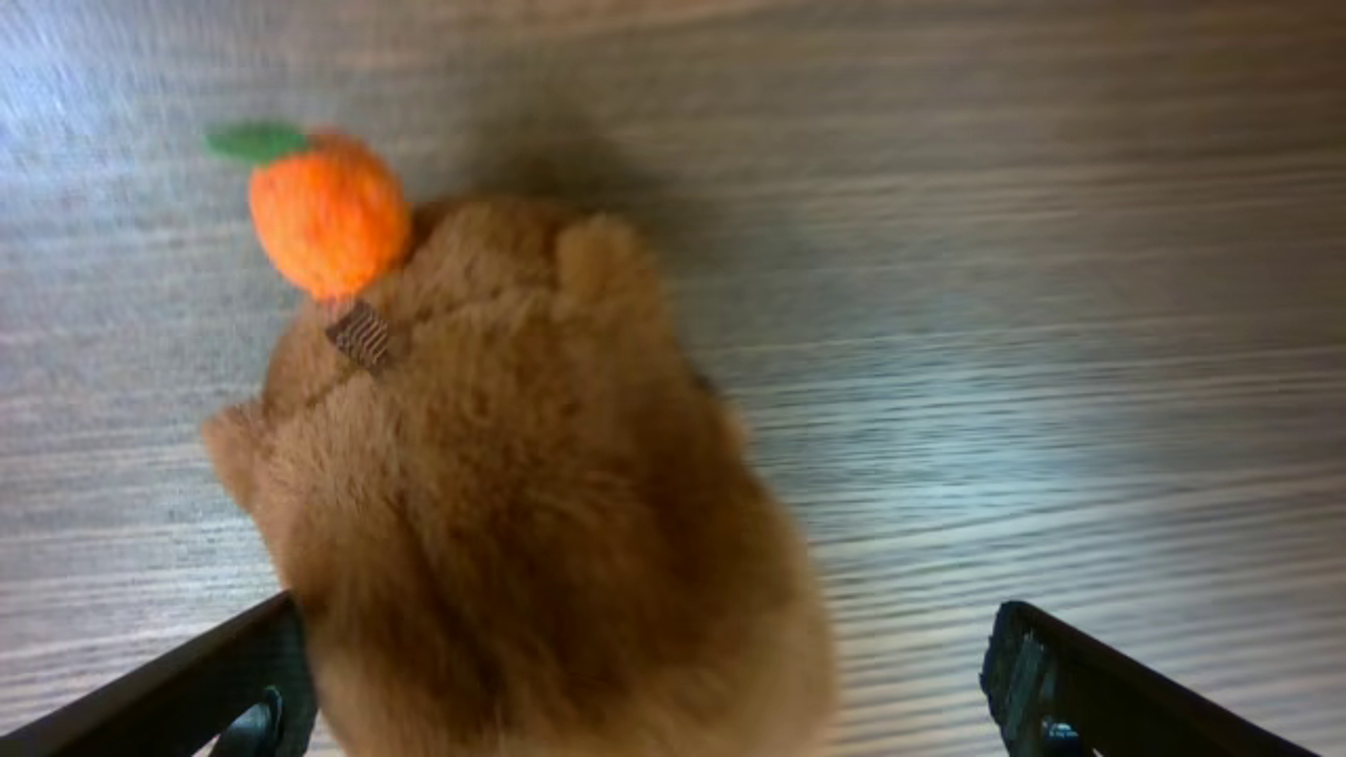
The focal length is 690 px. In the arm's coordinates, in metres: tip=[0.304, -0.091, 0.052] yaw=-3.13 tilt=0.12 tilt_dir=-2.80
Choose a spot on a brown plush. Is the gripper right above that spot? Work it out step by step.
Brown plush: at (531, 537)
Spot straight below the gripper: (665, 626)
Offset right in the picture: about -0.017 m
Offset up in the picture: about 0.017 m
Picture right, in the arm's axes = (cos(yaw), sin(yaw)) = (cos(-3.13), sin(-3.13)) = (-1.000, -0.012)
Picture up, in the arm's axes = (-sin(yaw), cos(yaw)) = (0.012, -1.000)
Move = offset right * picture right + offset up * picture up = -0.017 * (-1.000, -0.012) + 0.017 * (0.012, -1.000) = (0.017, -0.017) m
Goal = tip + move = (0.304, -0.091) + (0.017, -0.017) = (0.321, -0.108) m
Distance to move = sqrt(0.017^2 + (-0.017)^2) = 0.024 m
Lined up (within 0.02 m)? 0.024 >= 0.02, so no
